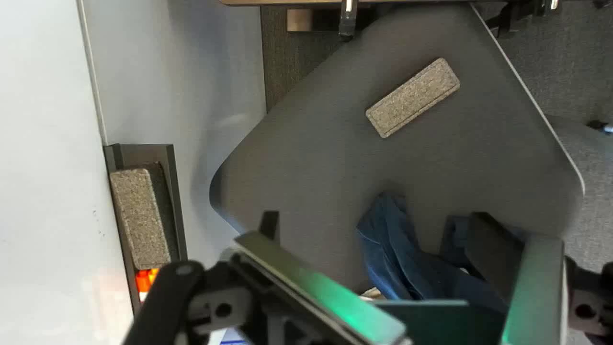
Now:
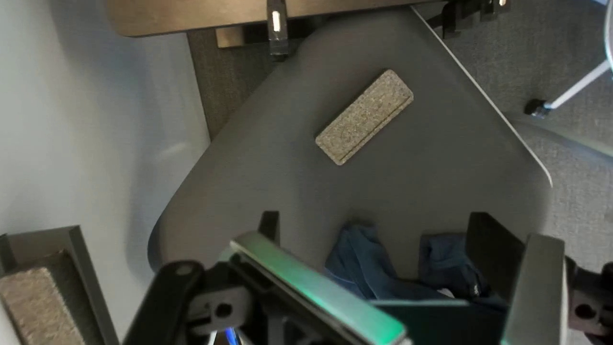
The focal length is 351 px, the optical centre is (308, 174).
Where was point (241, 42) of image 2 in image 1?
[309, 28]
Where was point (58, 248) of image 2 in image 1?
[154, 159]
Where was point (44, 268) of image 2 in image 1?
[145, 170]
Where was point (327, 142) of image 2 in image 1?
[376, 115]
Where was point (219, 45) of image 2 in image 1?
[288, 28]
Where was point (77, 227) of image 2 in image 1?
[171, 145]
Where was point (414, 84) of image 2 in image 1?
[462, 73]
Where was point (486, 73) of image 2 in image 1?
[547, 88]
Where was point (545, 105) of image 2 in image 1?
[606, 128]
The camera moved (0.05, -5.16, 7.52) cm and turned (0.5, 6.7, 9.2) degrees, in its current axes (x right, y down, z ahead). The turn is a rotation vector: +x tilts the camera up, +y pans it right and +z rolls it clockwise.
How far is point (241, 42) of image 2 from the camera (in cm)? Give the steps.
Same point in image 1: (309, 28)
Lens distortion: small
Corrected for the turn = (309, 28) rotated by (-0.5, -6.7, -9.2) degrees = (245, 35)
Disparity in y = 35 − 42 = -7 px, too small to triangulate
Depth ≈ 123.7 cm
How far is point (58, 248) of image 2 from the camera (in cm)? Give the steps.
Same point in image 1: (154, 159)
Lens distortion: small
Corrected for the turn = (154, 159) rotated by (-0.5, -6.7, -9.2) degrees = (102, 191)
Disparity in y = 191 − 248 = -57 px
Pixels from centre = 191 − 174 = 17 px
Depth = (focal length × move down − pixels from centre × move ahead) ÷ disparity = (351 × (-5.16) − 17 × 7.52) ÷ (-57) = (-1811.16 − 127.84) ÷ (-57) = -1939 ÷ (-57) = 34.0 cm
